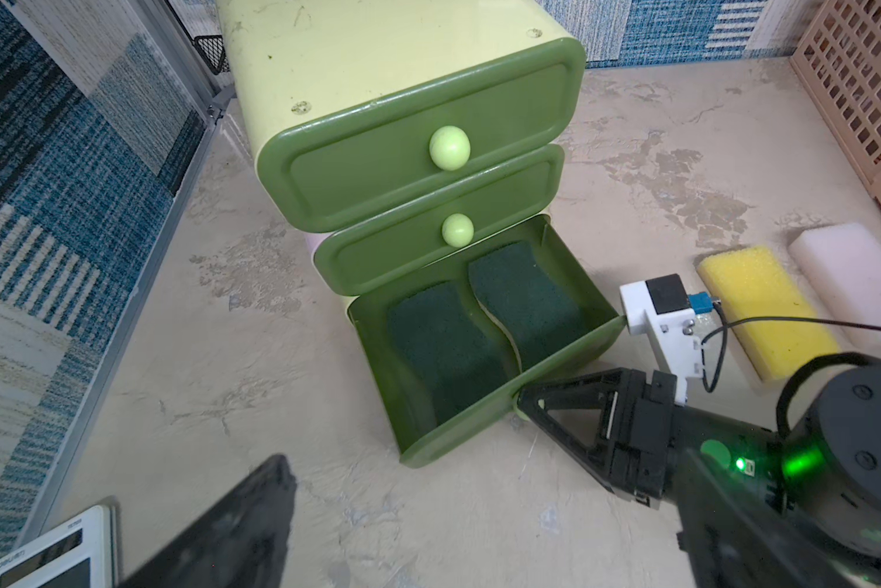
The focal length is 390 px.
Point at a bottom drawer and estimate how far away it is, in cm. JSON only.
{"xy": [495, 319], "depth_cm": 35.7}
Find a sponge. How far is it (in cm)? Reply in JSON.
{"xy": [745, 275], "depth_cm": 37.9}
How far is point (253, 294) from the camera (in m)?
0.40
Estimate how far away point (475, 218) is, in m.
0.29
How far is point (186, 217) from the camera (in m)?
0.46
